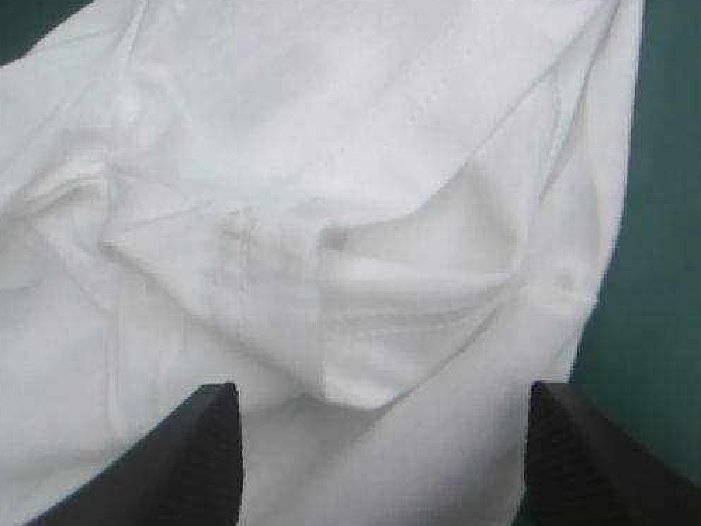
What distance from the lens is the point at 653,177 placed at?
0.522 ft

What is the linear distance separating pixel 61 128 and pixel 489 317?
0.375 feet

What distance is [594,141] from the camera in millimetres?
162

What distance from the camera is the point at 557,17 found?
16.6 centimetres

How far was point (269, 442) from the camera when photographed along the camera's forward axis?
0.499ft

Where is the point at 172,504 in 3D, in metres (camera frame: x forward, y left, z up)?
(0.089, 0.022, -0.030)

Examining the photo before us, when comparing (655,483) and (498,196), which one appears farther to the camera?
(498,196)

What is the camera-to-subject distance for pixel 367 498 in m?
0.146

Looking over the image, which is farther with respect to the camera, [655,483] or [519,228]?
[519,228]

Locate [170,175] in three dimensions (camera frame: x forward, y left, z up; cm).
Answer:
(16.5, 4.2, 2.1)

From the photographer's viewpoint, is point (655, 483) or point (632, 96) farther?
point (632, 96)

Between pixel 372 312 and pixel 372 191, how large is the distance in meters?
0.027

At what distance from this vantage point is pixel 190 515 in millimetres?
96

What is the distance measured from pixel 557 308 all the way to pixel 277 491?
0.238 ft

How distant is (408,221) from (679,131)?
0.220 ft

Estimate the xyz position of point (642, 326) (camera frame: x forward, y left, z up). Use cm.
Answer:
(15.4, -6.5, -1.4)

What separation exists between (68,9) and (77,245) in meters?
0.085

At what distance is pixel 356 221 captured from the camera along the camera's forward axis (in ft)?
0.495

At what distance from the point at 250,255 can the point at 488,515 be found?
7.7cm

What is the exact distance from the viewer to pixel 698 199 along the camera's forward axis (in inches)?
6.13

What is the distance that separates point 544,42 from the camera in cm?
16.5
